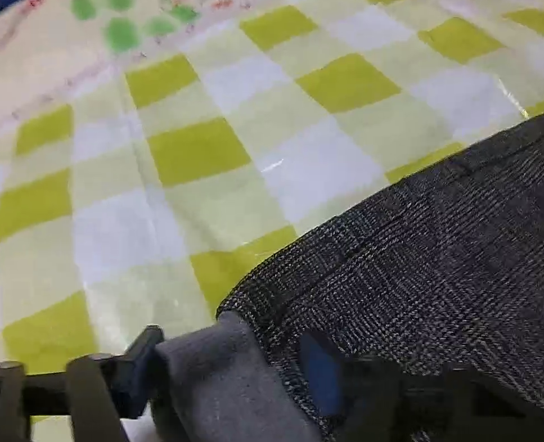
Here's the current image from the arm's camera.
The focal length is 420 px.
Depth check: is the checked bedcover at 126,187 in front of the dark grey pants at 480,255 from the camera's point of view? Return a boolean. False
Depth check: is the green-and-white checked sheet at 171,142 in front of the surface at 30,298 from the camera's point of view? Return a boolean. False
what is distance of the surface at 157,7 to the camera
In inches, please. 17.7 inches.
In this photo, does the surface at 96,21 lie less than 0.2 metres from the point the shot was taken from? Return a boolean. False
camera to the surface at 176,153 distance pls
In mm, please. 258 millimetres.
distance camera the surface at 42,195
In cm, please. 24.1 centimetres.
